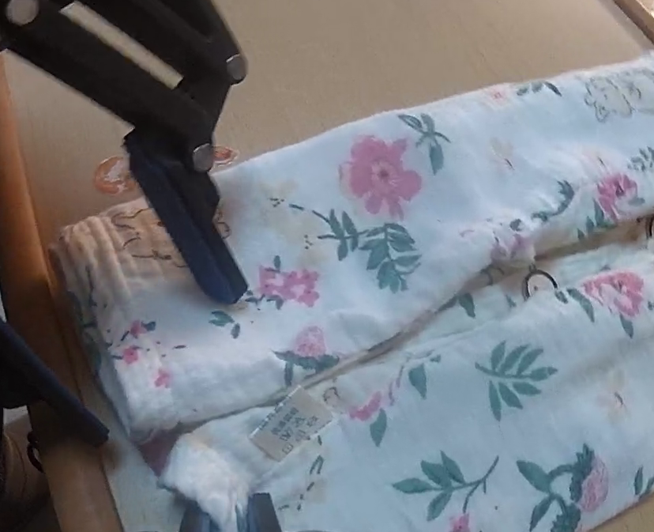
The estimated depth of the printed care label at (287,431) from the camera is 171 mm.
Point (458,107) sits 241 mm from the camera.
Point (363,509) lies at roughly 164 mm from the camera.
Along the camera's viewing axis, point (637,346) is 206 mm out.
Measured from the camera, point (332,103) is 266 mm away.
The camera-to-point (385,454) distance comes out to 174 mm.
